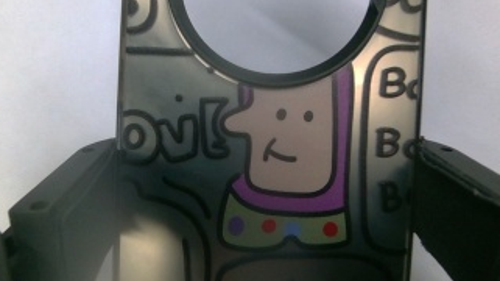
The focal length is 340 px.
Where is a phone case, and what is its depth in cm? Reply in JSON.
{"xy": [310, 234], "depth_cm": 7.5}
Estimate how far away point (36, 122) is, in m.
0.14
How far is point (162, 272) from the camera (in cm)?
7.8
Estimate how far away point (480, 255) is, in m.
0.07
